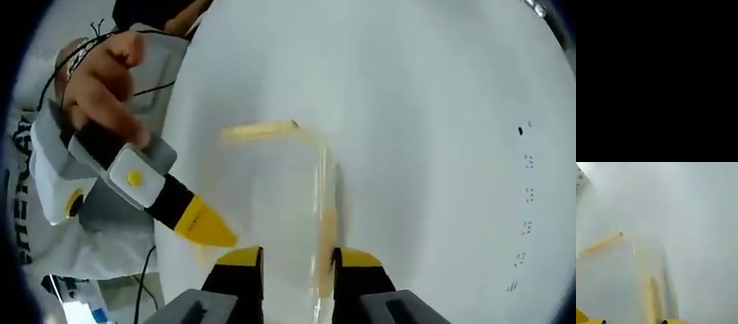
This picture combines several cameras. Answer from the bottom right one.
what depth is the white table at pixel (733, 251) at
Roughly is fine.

Approximately 0.18 m.

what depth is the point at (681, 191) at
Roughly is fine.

Approximately 0.26 m.

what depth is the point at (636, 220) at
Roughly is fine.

Approximately 0.27 m.

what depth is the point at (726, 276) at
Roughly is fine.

Approximately 0.17 m.

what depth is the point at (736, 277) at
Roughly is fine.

Approximately 0.16 m.

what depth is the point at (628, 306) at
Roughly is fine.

Approximately 0.20 m.

